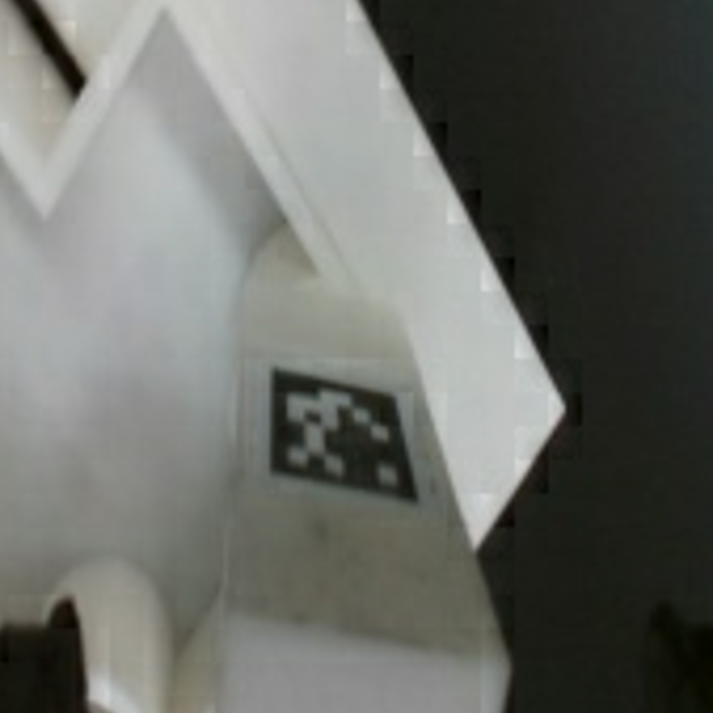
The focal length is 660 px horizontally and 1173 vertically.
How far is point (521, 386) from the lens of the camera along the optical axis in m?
0.136

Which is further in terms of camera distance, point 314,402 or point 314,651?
point 314,402

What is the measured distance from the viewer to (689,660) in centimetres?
7.9

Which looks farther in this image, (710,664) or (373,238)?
(373,238)

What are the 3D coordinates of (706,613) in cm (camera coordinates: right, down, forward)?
(9.7, 4.0, 19.2)

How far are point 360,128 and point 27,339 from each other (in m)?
0.082

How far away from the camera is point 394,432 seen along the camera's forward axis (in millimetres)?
100

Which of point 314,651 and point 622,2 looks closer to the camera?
point 314,651

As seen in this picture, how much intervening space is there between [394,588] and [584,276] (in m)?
0.105

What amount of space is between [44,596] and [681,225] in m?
0.163

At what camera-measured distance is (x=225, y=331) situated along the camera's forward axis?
0.501 feet

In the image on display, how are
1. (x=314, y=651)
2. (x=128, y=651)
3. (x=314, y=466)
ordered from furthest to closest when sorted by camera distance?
(x=128, y=651) → (x=314, y=466) → (x=314, y=651)

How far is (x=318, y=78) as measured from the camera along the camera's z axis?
0.385 feet

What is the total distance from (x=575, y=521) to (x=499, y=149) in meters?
0.062

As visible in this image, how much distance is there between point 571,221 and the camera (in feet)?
0.530

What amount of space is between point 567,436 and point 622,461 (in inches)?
0.63

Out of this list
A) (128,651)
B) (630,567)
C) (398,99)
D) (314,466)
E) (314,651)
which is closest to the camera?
(314,651)

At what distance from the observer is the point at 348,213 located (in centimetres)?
12.4

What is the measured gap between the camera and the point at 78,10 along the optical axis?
0.399 ft

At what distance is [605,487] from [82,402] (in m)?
0.132

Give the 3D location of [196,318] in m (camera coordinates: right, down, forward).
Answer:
(-0.037, -0.005, 0.151)

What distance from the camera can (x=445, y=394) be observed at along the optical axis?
0.440 ft

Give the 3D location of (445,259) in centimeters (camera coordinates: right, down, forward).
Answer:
(1.7, -1.0, 12.8)
